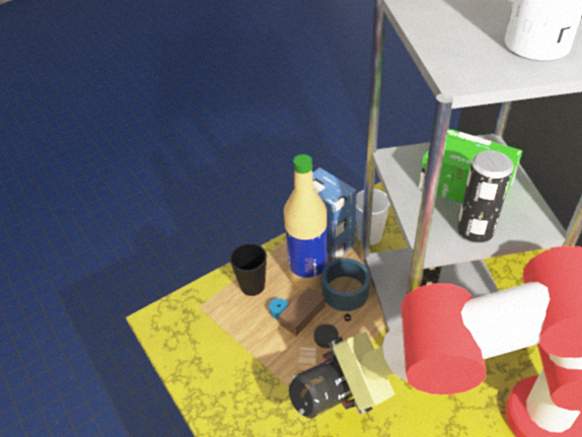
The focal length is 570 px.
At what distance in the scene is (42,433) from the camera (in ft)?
5.476

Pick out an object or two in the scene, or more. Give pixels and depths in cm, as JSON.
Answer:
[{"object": "bottle", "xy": [305, 228], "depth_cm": 100.4}, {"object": "cup", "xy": [249, 261], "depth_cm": 113.1}]

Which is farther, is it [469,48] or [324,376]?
[324,376]

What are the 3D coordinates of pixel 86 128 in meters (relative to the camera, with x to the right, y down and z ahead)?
(-0.946, -0.419, 2.689)

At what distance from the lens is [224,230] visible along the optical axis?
2188 mm

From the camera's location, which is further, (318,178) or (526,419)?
(318,178)

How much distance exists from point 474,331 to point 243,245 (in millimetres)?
533

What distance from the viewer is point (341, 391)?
2.786ft

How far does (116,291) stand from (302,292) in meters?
1.118

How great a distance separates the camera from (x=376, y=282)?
3.666ft

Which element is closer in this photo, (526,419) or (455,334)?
(455,334)

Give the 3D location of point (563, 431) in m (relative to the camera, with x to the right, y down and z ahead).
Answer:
(0.420, 0.328, 0.875)

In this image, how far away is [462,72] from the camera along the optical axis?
0.635 metres

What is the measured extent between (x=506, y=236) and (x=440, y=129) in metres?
0.280

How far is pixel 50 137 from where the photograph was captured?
2.653 metres

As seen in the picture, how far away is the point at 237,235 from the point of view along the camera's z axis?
216.6 cm

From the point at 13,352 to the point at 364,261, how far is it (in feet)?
4.218

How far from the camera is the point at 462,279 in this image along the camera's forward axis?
1111mm
